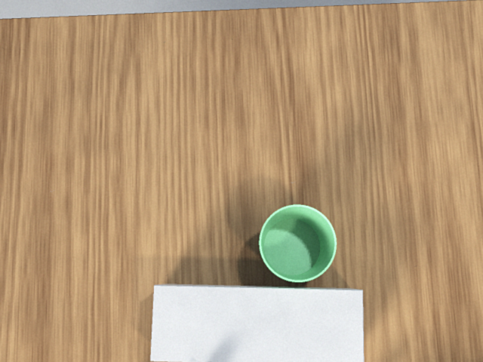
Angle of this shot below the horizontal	80 degrees
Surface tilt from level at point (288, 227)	0 degrees
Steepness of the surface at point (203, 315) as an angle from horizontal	0 degrees
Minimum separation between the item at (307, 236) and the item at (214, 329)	7 mm
